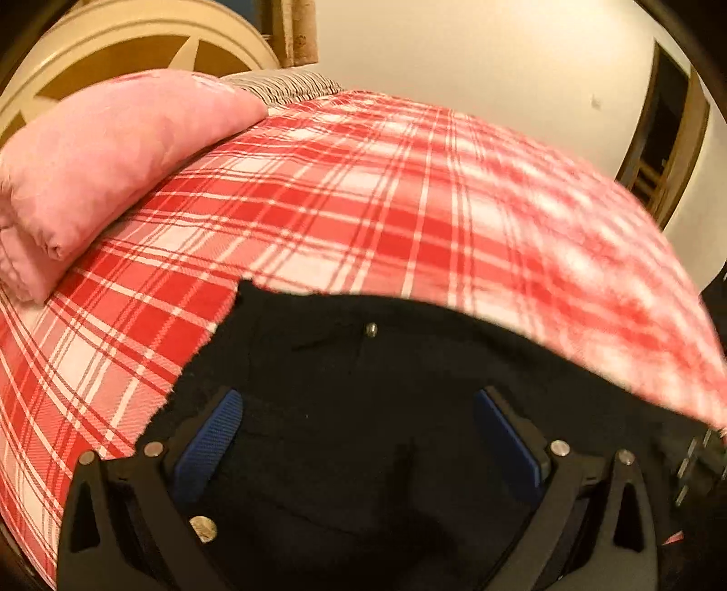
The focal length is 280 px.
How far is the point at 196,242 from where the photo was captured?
244 mm

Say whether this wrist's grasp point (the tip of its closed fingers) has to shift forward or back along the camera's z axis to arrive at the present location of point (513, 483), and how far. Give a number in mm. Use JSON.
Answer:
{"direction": "back", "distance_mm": 64}

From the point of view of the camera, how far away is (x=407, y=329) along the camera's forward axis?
19.0cm

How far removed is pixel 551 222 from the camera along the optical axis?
1.151 feet

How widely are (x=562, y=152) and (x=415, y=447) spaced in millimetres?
1430

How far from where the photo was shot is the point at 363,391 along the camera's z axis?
0.160m

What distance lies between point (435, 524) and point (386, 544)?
0.028m

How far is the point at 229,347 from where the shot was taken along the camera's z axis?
168 millimetres

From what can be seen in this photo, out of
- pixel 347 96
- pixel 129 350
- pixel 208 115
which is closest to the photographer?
pixel 129 350

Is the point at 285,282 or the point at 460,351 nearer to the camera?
the point at 460,351

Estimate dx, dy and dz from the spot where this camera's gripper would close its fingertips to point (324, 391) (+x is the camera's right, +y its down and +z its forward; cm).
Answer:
(-1.8, 1.3, 2.7)

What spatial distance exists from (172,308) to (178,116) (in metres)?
0.309

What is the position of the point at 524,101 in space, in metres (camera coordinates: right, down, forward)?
(1.130, -1.394, 1.205)

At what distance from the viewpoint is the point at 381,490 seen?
125 mm

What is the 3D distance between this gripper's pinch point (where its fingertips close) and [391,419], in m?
0.041

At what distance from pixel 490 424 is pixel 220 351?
6.26 inches

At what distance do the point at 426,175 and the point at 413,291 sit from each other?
0.241 meters

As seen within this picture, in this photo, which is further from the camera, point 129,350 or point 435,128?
point 435,128

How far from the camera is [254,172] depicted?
338mm

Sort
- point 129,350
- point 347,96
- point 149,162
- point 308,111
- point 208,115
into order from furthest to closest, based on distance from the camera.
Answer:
point 347,96, point 308,111, point 208,115, point 149,162, point 129,350

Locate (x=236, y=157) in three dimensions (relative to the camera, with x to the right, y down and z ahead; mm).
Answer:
(-187, -242, 365)

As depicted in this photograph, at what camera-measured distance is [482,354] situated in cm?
18.3

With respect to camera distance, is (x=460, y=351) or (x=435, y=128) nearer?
(x=460, y=351)

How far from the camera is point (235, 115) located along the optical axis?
0.396 meters

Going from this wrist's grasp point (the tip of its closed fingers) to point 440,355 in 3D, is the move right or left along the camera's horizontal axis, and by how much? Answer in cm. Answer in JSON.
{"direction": "right", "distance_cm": 5.8}

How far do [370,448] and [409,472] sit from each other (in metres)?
0.026

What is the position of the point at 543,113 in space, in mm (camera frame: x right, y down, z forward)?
(1307, -1364, 1233)
